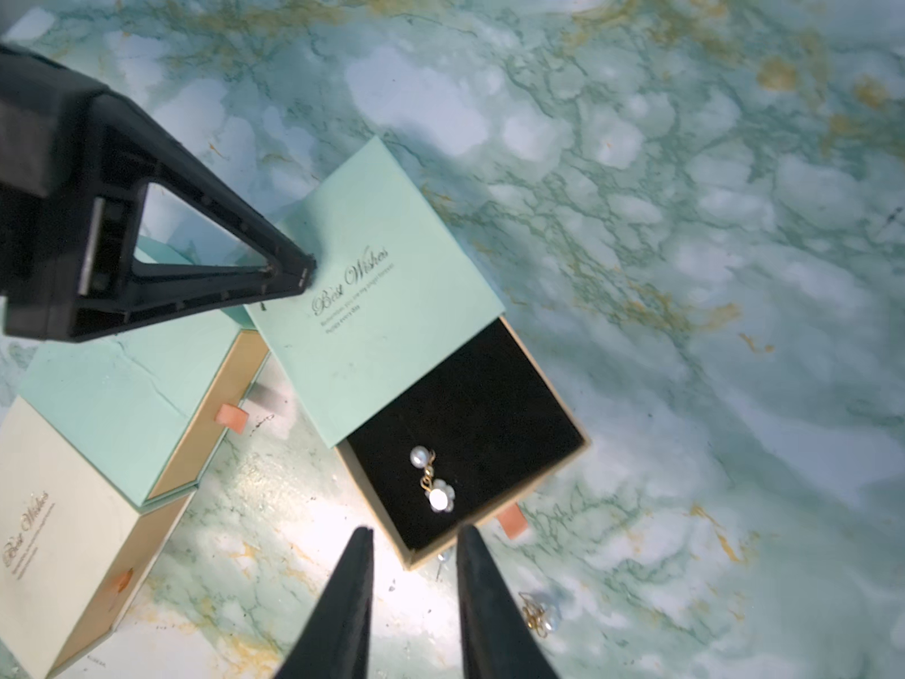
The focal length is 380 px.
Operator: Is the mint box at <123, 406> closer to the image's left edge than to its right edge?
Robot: Yes.
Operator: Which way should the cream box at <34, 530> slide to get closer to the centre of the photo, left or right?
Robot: Right.
